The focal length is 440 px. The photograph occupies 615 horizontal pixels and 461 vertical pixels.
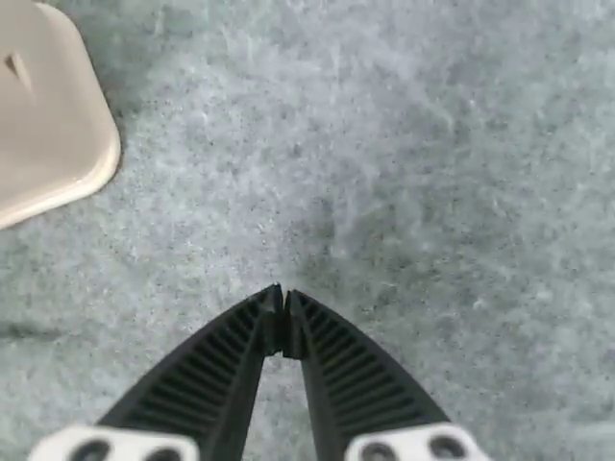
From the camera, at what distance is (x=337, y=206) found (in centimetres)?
15.1

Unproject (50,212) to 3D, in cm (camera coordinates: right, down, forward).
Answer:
(-9.0, -0.5, 15.7)

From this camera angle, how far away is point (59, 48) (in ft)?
0.445

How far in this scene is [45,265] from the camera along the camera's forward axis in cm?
15.6

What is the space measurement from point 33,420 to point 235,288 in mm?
86

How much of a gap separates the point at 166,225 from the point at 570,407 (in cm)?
15.0

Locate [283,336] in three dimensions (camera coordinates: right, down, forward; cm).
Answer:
(-0.5, 3.1, 12.3)

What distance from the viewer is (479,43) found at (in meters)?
0.150

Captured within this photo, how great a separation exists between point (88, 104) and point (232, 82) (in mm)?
49

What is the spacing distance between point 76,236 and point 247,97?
3.08 inches

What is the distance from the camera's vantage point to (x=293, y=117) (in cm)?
15.3

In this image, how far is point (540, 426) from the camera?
0.145m

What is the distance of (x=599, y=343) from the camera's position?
0.145 metres

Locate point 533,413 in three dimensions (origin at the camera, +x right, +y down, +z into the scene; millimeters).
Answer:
(76, 62, 145)

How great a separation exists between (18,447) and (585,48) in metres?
0.241

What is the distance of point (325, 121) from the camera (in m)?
0.152

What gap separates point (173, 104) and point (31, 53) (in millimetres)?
50

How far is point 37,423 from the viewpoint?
15.4 cm
